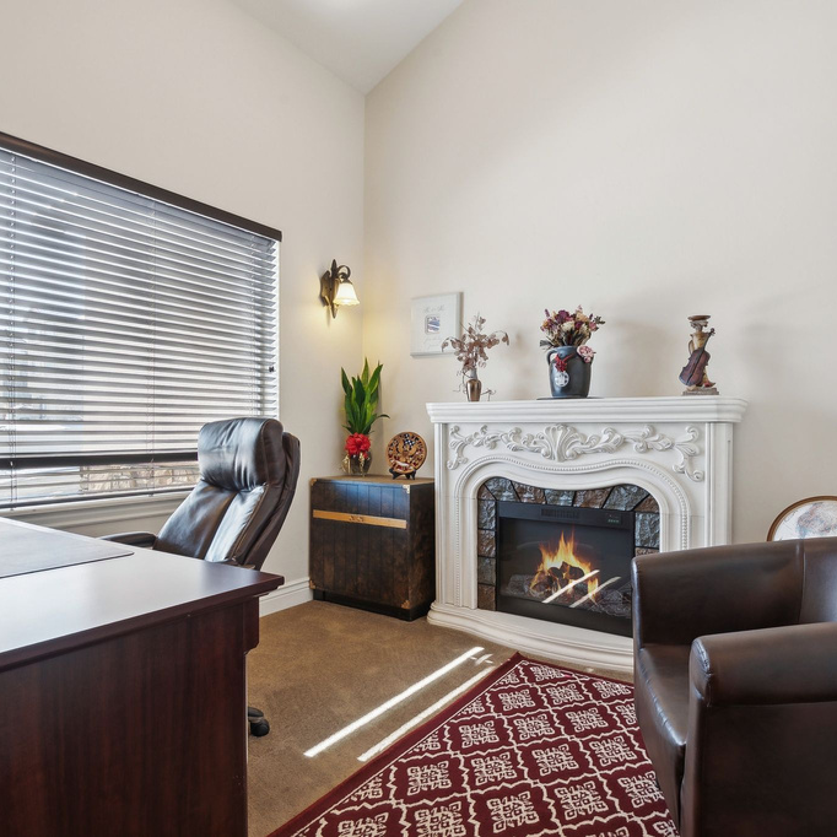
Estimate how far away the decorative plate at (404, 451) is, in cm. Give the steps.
Edges: (406, 431), (406, 477)
Physical size ≈ 28.5 cm
Size in the image = 477 - 431 = 46 px
Focal length ≈ 570 px
Distance = focal length · physical size / size in the image = 570 · 28.5 / 46 = 353.2 cm
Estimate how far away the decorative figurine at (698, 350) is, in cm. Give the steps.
Edges: (695, 315), (699, 395)
Physical size ≈ 35.7 cm
Size in the image = √((699 - 695)² + (395 - 315)²) = 80 px
Distance = focal length · physical size / size in the image = 570 · 35.7 / 80 = 254.4 cm
